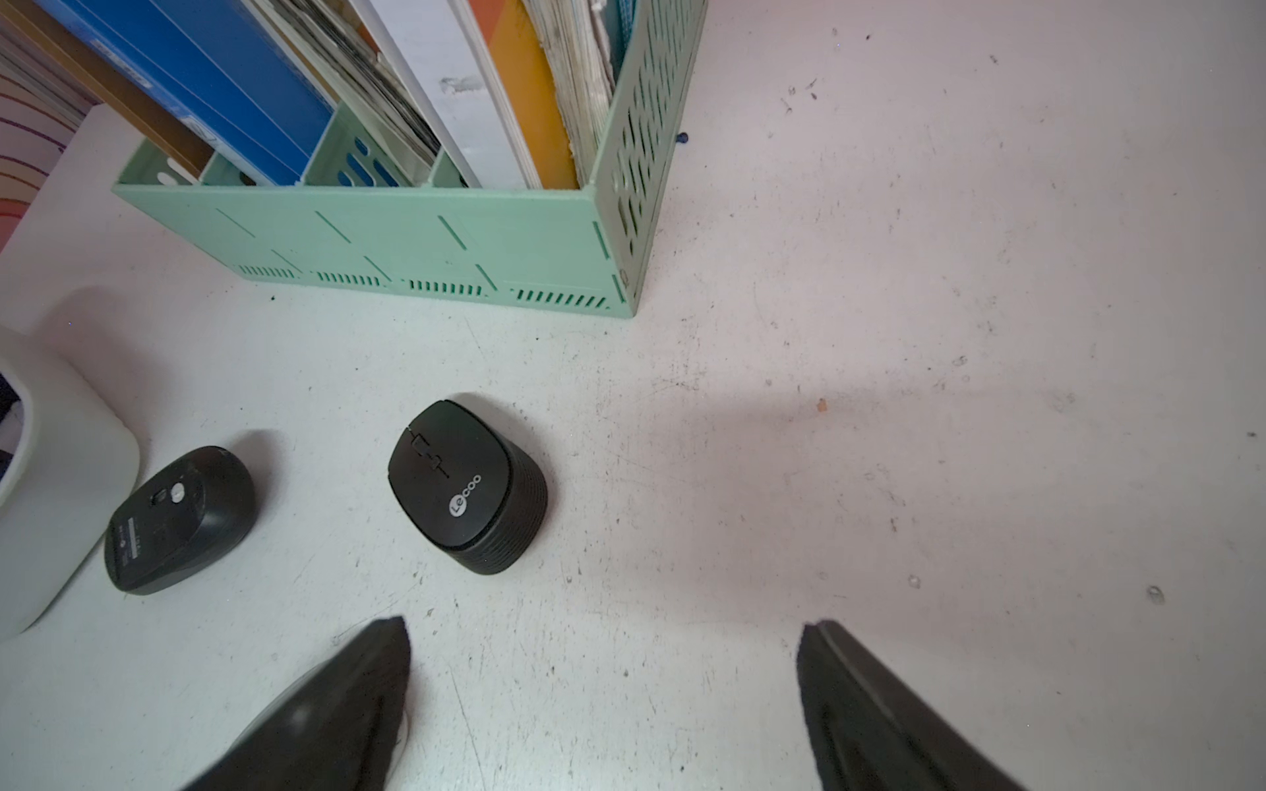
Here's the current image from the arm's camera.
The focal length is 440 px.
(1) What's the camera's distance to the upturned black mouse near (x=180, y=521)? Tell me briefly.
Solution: About 9.8 inches from the camera.
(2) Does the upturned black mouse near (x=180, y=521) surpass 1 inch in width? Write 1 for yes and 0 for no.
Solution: 1
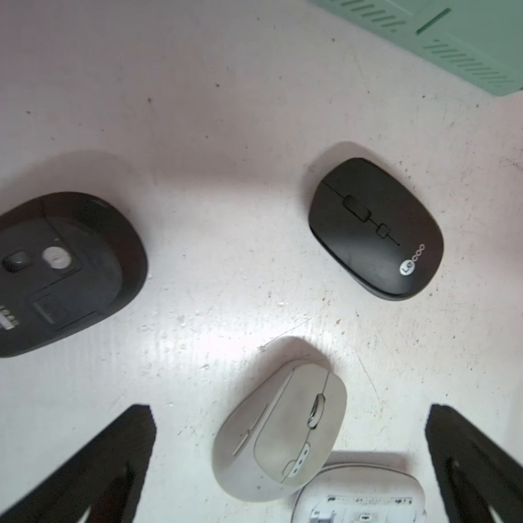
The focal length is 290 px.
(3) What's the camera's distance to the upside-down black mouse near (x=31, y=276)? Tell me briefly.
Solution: About 5.1 inches from the camera.
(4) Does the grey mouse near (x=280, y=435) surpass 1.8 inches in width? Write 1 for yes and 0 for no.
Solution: 1
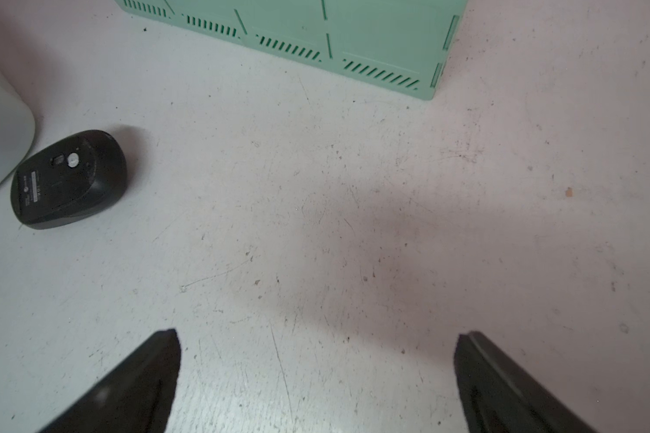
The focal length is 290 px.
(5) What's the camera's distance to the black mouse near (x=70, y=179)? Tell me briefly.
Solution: About 8.6 inches from the camera.
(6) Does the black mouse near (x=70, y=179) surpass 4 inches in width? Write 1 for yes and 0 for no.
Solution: 0
